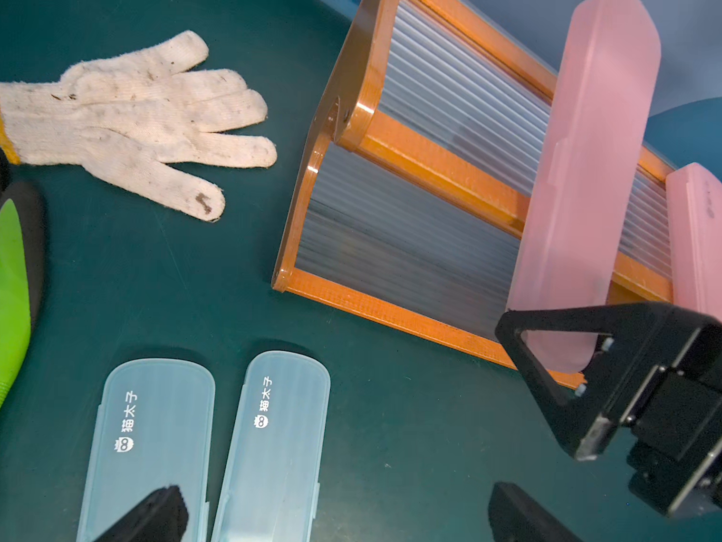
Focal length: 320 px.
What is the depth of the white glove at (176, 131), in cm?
26.7
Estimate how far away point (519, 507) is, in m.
0.079
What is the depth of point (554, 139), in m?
0.188
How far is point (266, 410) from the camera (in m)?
0.257
